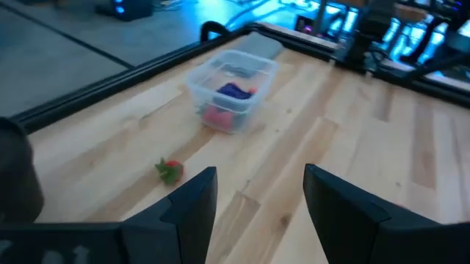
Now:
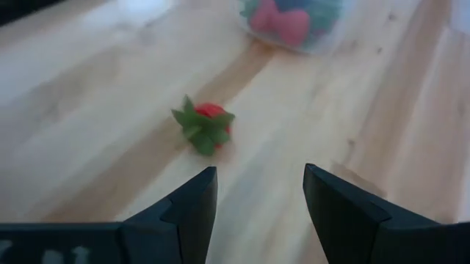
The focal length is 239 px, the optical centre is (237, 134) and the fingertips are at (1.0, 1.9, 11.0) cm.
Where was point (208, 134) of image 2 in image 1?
[171, 175]
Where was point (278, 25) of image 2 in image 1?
[217, 119]
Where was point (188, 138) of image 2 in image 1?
[161, 177]
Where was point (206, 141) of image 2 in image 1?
[171, 179]
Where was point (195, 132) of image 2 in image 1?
[165, 174]
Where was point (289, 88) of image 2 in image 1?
[220, 153]
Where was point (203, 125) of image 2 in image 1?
[169, 170]
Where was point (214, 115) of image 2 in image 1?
[175, 166]
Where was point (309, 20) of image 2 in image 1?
[233, 116]
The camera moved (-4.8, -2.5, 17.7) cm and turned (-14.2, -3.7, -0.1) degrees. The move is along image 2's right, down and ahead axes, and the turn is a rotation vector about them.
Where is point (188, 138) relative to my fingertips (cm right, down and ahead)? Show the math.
In image 1: (161, 177)
Lens distortion: small, but the point shifts too little to triangulate reliably
Depth ≈ 15.7 cm
Right of the camera = (x − centre x) × depth / focal length = (188 − 237) × 15.7 / 239 = -3.2 cm
Down from the camera = (y − centre y) × depth / focal length = (138 − 134) × 15.7 / 239 = 0.3 cm
From the fingertips = (right, down, depth) − fingertips = (-3.2, 0.3, 15.7) − (1.0, 1.9, 11.0) = (-4.2, -1.6, 4.7) cm
Would the fingertips close on that exact spot? no
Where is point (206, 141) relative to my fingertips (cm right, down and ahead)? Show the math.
In image 1: (171, 179)
Lens distortion: small
With the camera's turn undone = (171, 179) rotated by (14.2, 3.7, 0.1) degrees = (188, 119)
Parallax in y = 119 − 141 = -22 px
Pixels from centre = 119 − 134 = -15 px
Depth = (focal length × move down − pixels from centre × move ahead) / parallax = (239 × (-2.5) − (-15) × 17.7) / (-22) = (-597.5 − (-265.5)) / (-22) = -332 / (-22) = 15.1 cm
Right of the camera = (x − centre x) × depth / focal length = (206 − 237) × 15.1 / 239 = -2.0 cm
Down from the camera = (y − centre y) × depth / focal length = (141 − 134) × 15.1 / 239 = 0.4 cm
From the fingertips = (right, down, depth) − fingertips = (-2.0, 0.4, 15.1) − (1.0, 1.9, 11.0) = (-3.0, -1.5, 4.1) cm
Would the fingertips close on that exact spot? no
